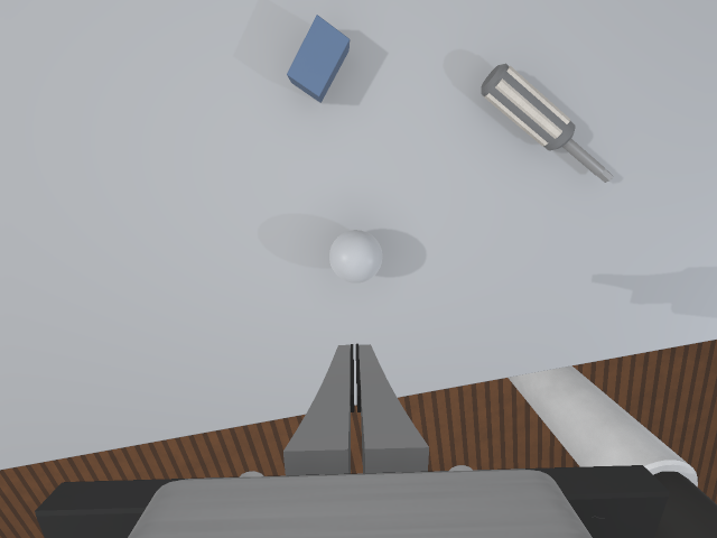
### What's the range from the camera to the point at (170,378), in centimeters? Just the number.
28.3

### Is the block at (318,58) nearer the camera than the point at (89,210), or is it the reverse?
block at (318,58)

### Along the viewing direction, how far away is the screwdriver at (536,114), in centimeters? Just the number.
21.4

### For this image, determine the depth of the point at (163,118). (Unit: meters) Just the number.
0.222

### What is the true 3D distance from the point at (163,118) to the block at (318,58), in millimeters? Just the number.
117

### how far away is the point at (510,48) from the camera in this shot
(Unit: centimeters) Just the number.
22.1

